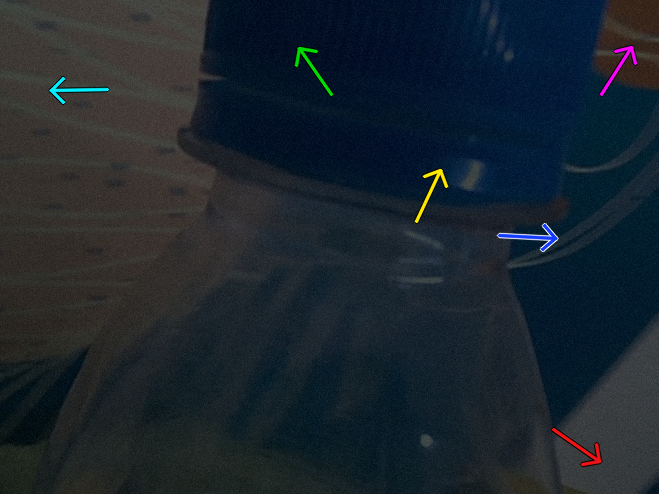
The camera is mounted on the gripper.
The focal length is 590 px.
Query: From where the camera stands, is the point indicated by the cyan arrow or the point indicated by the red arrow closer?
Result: The point indicated by the cyan arrow
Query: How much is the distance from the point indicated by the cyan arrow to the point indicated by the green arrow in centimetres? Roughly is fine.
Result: ~10 cm
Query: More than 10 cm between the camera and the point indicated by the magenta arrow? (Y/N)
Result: Y
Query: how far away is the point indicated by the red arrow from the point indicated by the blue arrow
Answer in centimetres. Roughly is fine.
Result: ~17 cm
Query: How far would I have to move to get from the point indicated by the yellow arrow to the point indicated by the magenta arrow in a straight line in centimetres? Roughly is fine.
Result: ~18 cm
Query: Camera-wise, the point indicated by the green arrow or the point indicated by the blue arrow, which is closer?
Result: The point indicated by the green arrow
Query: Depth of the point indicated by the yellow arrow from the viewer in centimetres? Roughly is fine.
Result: ~7 cm
